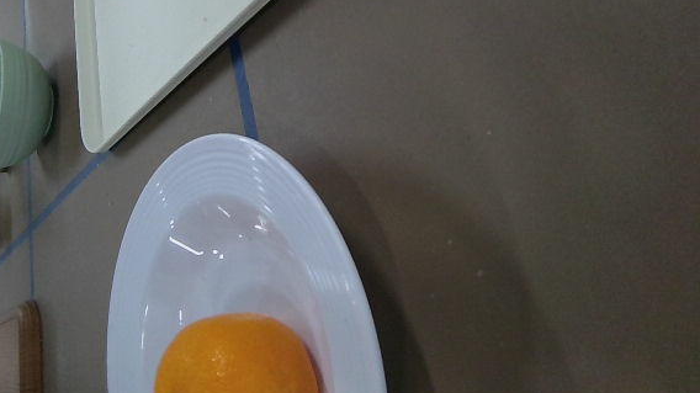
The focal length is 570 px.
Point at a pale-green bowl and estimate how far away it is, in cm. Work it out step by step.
Pixel: (11, 116)
Opposite edges: (4, 166), (19, 49)
Span in pixels = √((19 − 4)² + (166 − 49)²) = 118 px
Actual span ≈ 11.5 cm
Distance = focal length × actual span / span in pixels = 570 × 11.5 / 118 = 55.6 cm
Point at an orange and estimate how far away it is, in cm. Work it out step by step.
Pixel: (236, 371)
Opposite edges: (158, 371), (314, 371)
Span in pixels = 314 − 158 = 156 px
Actual span ≈ 6.6 cm
Distance = focal length × actual span / span in pixels = 570 × 6.6 / 156 = 24.1 cm
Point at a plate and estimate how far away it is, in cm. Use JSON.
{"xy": [229, 233], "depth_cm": 29.1}
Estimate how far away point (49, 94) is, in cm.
56.3
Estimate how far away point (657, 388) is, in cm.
15.6
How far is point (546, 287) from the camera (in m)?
0.183
